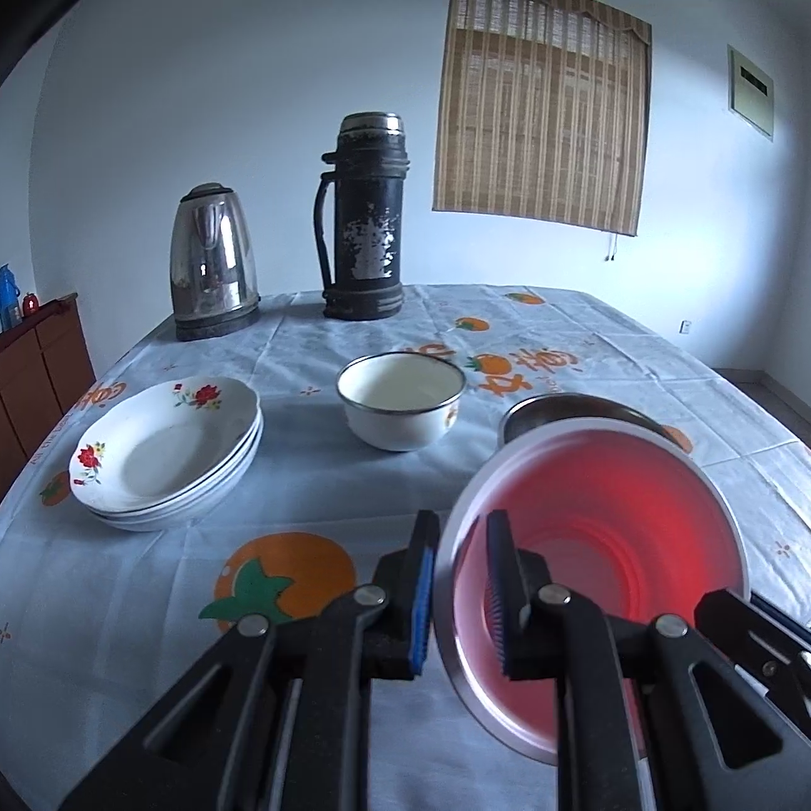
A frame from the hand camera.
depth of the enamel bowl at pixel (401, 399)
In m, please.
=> about 0.350 m
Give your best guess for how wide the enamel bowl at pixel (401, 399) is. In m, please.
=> about 0.088 m
